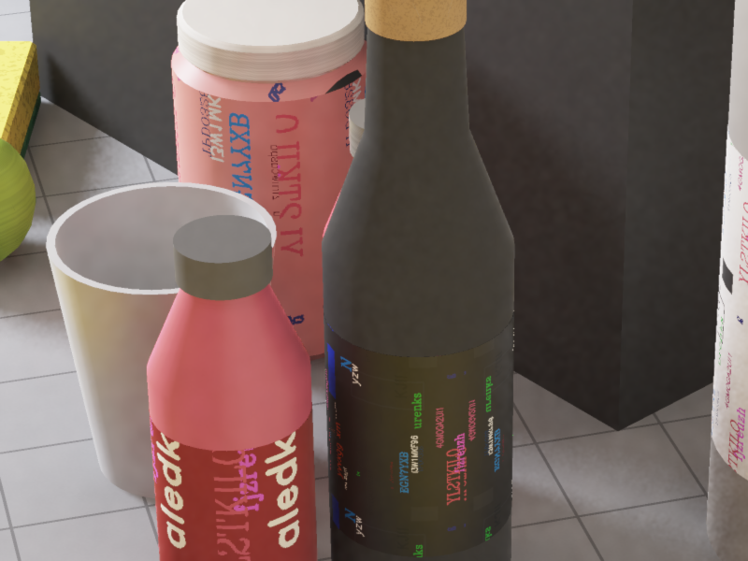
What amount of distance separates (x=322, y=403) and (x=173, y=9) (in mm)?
209

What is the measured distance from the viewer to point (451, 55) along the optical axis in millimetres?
791

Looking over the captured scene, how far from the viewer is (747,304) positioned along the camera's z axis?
86.3 centimetres

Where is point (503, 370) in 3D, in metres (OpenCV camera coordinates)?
(0.041, 0.028, 0.841)

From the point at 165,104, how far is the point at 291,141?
189mm

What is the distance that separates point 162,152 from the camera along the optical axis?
3.855ft

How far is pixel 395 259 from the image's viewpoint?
808 mm

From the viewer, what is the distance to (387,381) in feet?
2.712

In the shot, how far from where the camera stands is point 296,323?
1.020m

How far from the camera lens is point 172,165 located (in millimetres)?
1172

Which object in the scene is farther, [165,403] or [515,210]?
[515,210]

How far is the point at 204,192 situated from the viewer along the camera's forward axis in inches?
38.06

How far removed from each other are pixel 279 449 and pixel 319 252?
0.189 metres

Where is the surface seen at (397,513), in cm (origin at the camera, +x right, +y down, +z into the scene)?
(0.8, 7.4, 85.0)

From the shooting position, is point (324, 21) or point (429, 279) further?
point (324, 21)

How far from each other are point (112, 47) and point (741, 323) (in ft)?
1.324

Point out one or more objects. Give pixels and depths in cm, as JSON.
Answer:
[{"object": "bottle", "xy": [231, 406], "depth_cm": 81.7}]

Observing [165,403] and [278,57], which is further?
[278,57]
